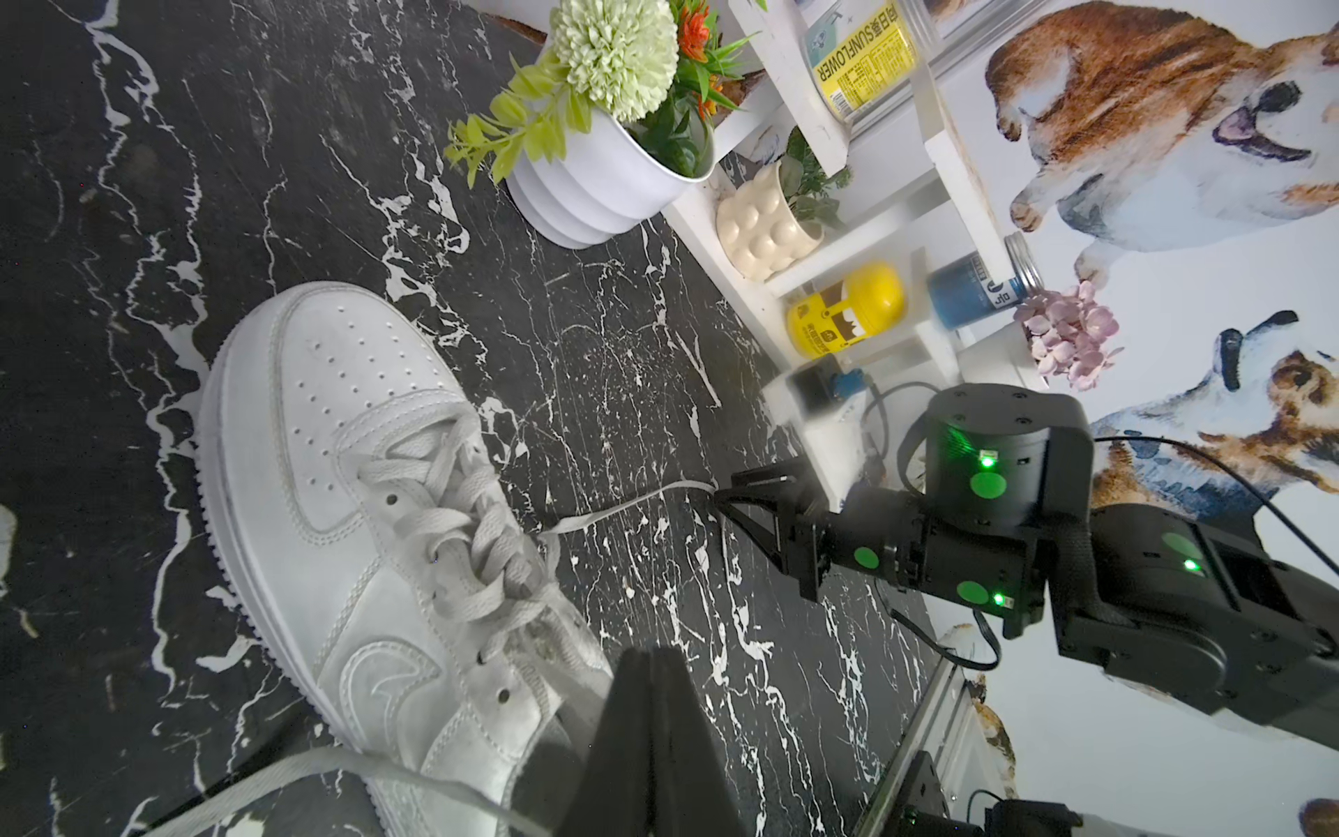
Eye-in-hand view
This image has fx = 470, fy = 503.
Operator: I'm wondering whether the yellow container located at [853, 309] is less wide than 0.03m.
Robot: nope
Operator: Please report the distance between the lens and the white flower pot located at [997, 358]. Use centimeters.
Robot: about 45.4cm
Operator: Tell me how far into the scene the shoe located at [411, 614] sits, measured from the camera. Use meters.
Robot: about 0.163m
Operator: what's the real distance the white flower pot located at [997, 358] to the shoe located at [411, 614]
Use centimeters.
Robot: about 52.1cm
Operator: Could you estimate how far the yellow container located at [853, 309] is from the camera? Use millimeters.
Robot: about 512mm
